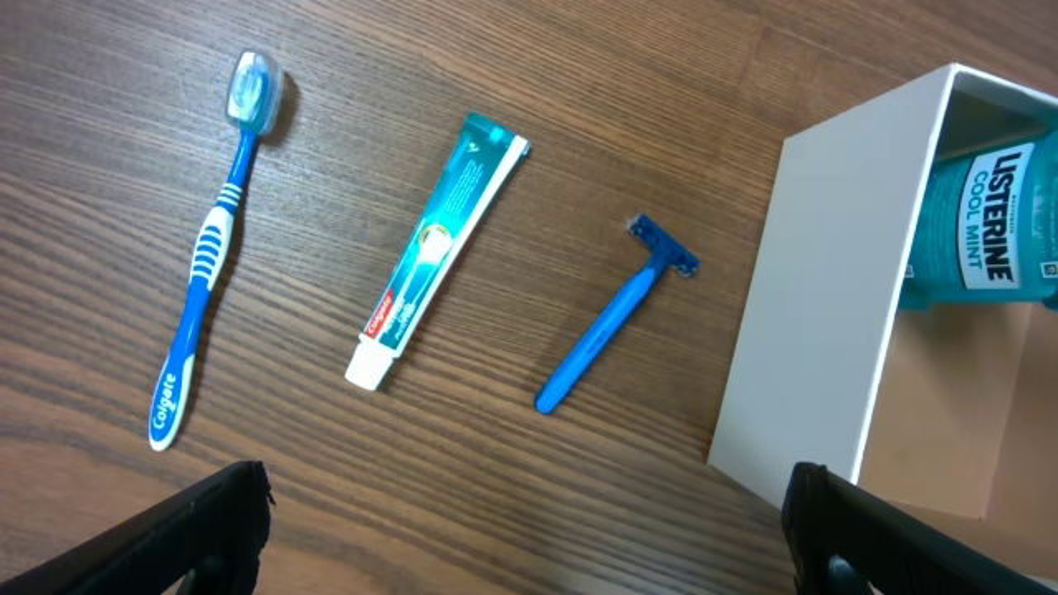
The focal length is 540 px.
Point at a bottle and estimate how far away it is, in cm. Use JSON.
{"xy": [992, 223], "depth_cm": 21.0}
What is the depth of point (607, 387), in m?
0.281
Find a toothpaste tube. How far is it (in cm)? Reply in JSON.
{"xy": [438, 248], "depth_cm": 25.2}
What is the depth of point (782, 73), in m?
0.294
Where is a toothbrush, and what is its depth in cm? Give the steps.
Pixel: (207, 266)
Endpoints: (167, 448), (264, 53)
Apparent size = sqrt((264 - 167)^2 + (448 - 53)^2) = 407 px
Real size: about 18.4 cm
Depth = focal length * real size / apparent size = 540 * 18.4 / 407 = 24.4 cm
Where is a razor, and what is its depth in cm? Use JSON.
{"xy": [612, 323], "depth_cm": 26.7}
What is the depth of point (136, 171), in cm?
24.7
